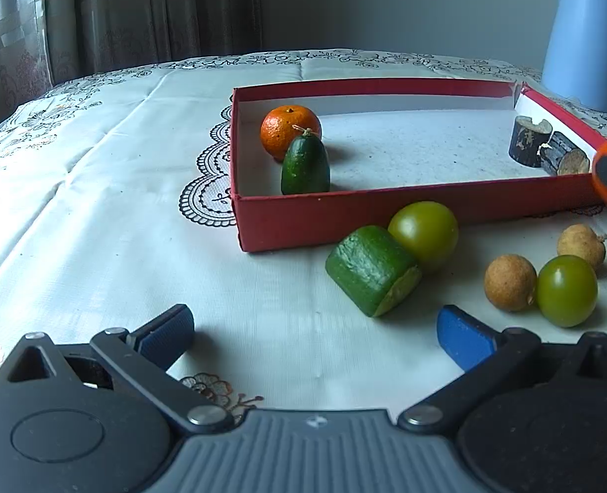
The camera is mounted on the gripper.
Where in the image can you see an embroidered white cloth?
(78, 202)
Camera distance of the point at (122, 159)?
The camera's distance to the point at (122, 159) comes out to 27.8 cm.
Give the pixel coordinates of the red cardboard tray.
(376, 210)
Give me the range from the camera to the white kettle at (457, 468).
I don't see a white kettle.
